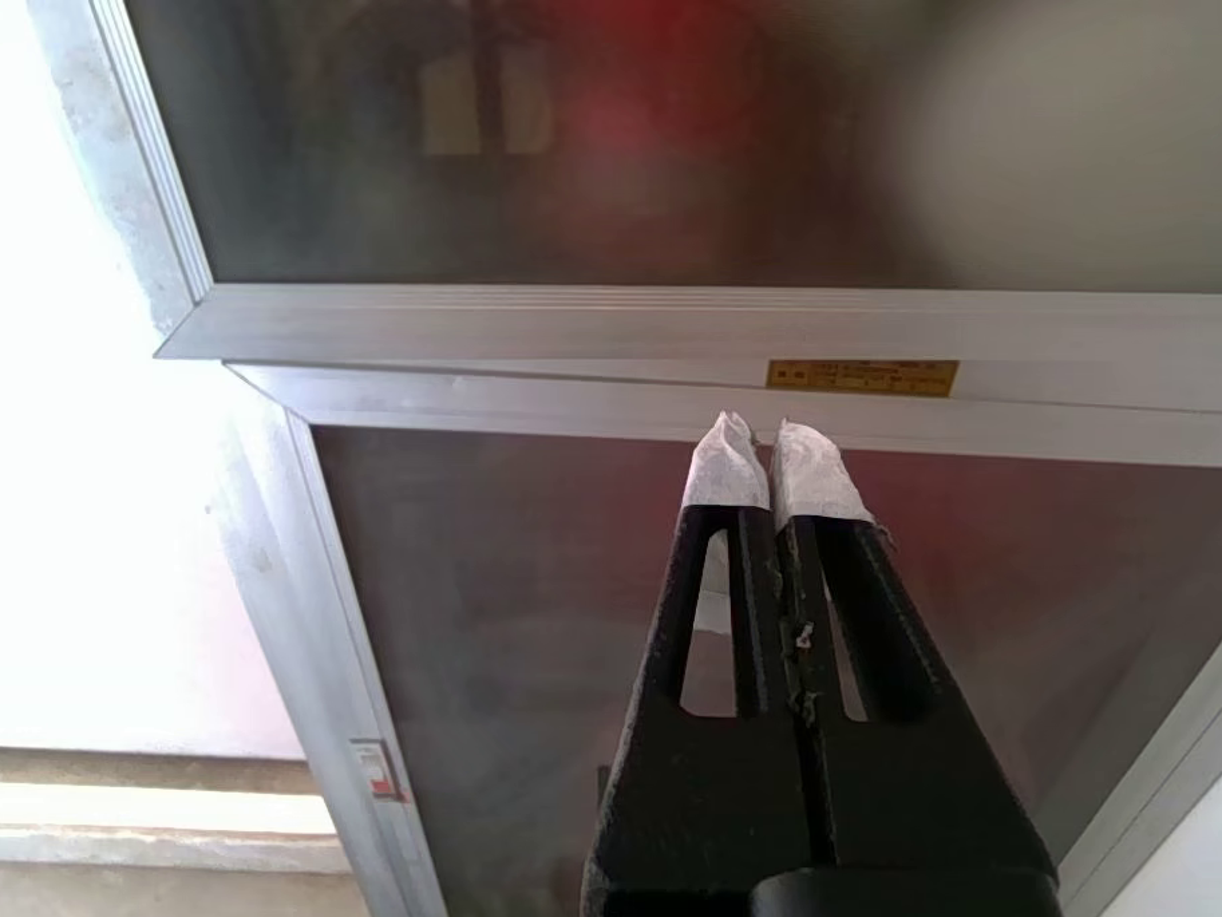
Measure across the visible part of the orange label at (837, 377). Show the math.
Physical size ≈ 8.7 cm
Edge pixels: (766, 376), (955, 379)
Size in the image = √((955 - 766)² + (379 - 376)²) = 189 px
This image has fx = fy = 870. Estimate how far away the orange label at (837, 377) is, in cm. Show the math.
Depth = focal length · physical size / size in the image = 870 · 8.7 / 189 = 40.0 cm
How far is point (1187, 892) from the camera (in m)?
0.667
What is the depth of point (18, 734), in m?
0.963
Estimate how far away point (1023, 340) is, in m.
0.387
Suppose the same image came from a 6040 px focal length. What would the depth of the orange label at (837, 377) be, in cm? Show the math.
Depth = focal length · physical size / size in the image = 6040 · 8.7 / 189 = 278.0 cm
